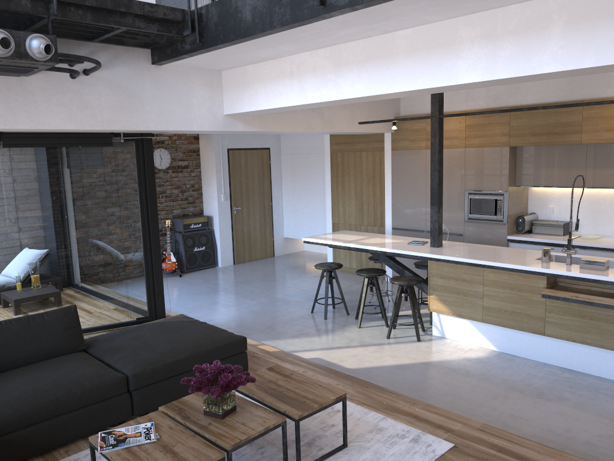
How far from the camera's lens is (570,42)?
3165mm

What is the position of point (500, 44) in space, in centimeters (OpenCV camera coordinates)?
(126, -126, 346)

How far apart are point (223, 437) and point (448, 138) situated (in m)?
5.56

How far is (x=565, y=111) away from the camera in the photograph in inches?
239

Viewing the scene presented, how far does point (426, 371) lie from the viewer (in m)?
4.81

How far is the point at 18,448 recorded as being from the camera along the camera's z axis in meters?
3.12

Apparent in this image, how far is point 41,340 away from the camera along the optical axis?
12.6ft

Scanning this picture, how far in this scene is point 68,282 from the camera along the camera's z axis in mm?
5482

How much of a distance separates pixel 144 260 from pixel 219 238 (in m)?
3.80

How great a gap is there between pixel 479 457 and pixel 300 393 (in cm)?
110

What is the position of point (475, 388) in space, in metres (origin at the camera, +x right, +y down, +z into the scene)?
(1.41, 1.25, 4.45)

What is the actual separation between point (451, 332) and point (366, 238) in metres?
1.69

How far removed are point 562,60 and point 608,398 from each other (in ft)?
8.75

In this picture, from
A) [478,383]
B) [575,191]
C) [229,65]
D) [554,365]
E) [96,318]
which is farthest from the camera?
[575,191]

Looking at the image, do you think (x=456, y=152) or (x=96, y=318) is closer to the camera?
(x=96, y=318)

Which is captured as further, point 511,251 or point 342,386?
point 511,251

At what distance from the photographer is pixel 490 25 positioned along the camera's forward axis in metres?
3.50

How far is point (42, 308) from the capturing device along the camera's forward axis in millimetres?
5400

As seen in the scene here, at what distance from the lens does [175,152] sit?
9.33 m

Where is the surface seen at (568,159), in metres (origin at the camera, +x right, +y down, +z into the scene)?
(3.10, -0.94, 6.30)

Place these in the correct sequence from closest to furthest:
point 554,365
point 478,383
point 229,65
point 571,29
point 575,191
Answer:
point 571,29 → point 478,383 → point 554,365 → point 229,65 → point 575,191

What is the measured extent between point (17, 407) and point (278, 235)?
24.9 feet

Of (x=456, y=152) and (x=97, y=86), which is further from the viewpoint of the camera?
(x=456, y=152)
